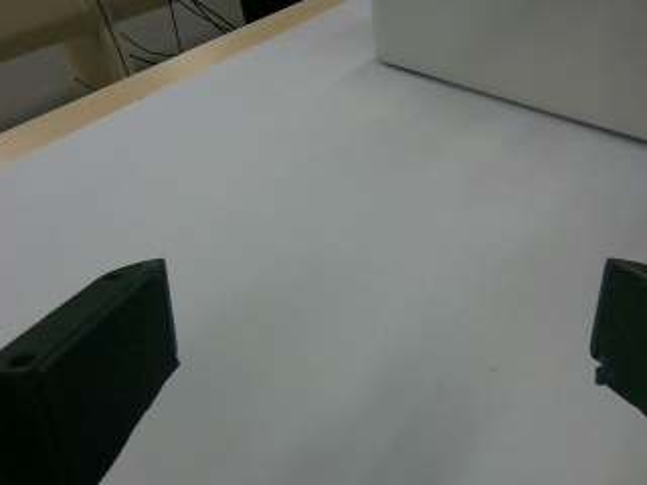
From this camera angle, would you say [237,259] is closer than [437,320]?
No

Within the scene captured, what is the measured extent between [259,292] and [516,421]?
0.444 feet

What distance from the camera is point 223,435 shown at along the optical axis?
0.182 metres

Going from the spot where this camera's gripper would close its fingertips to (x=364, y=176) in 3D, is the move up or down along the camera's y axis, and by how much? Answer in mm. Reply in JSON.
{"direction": "up", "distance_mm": 52}

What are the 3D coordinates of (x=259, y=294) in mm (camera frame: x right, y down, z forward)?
(-33, 27, 232)

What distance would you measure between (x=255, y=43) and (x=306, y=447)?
446 millimetres

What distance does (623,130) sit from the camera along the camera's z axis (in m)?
0.296

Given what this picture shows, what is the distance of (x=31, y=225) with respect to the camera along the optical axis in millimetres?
281

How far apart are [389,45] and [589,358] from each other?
304mm

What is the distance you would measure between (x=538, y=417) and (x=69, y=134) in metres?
0.410

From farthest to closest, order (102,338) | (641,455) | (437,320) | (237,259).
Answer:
1. (237,259)
2. (437,320)
3. (641,455)
4. (102,338)

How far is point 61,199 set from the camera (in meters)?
0.298

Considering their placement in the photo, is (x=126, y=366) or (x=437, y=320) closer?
(x=126, y=366)

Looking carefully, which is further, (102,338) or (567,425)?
(567,425)

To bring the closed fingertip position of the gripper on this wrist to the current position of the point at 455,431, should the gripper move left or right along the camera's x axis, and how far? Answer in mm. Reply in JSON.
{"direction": "right", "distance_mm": 38}

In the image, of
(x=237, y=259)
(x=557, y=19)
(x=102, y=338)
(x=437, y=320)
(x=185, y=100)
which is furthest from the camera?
(x=185, y=100)

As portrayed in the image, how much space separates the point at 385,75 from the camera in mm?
397

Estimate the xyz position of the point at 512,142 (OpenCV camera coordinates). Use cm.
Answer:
(13.8, -7.3, 31.3)

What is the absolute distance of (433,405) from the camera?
0.602 feet

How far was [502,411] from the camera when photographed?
17.9 cm

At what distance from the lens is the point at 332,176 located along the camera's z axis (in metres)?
0.298

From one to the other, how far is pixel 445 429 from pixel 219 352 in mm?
107

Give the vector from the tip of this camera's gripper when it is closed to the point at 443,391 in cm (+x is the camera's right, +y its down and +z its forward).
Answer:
(3.6, 5.7, 7.5)

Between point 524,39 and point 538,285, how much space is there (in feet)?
0.614

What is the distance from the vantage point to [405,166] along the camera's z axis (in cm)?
30.1

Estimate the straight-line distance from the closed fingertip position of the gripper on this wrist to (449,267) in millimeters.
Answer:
134

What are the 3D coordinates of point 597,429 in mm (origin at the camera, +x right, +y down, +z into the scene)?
(111, 76, 171)
